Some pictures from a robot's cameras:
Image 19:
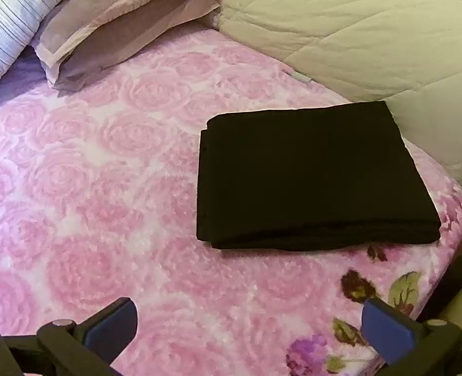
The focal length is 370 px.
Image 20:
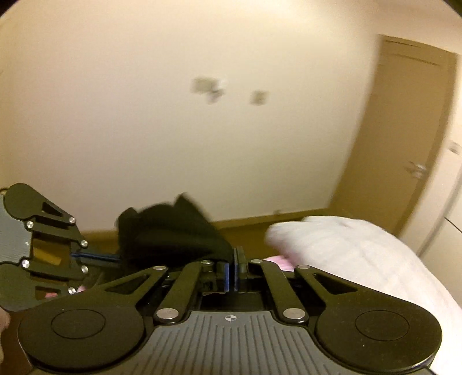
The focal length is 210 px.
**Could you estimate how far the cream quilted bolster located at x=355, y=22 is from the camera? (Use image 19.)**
61.6 centimetres

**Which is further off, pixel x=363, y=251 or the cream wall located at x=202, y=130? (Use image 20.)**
the cream wall located at x=202, y=130

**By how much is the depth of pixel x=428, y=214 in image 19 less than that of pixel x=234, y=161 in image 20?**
93.7 centimetres

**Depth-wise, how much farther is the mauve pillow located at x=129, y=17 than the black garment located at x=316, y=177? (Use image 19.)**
23.8 centimetres

